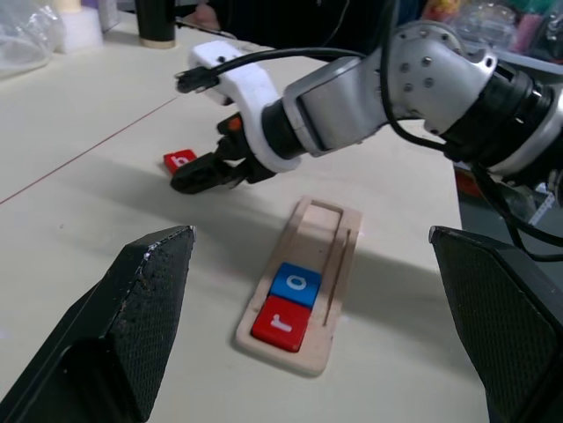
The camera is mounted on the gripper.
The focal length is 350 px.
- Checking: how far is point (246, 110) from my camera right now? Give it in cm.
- 26.0 centimetres
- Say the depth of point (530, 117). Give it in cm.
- 21.2 centimetres
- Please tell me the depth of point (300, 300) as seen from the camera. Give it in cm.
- 24.7 centimetres
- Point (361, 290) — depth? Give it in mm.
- 277 millimetres
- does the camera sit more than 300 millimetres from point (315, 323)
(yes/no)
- no
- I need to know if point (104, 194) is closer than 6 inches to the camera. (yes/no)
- no
